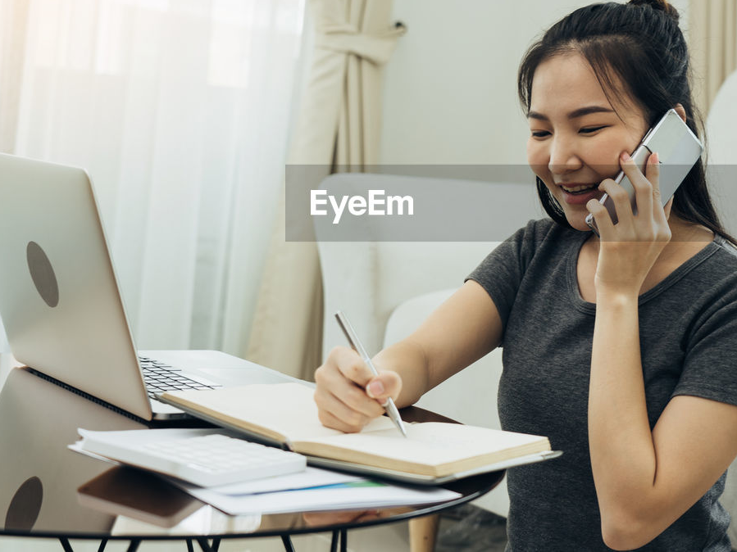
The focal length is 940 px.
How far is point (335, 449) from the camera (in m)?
0.688
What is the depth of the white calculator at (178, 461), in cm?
63.1
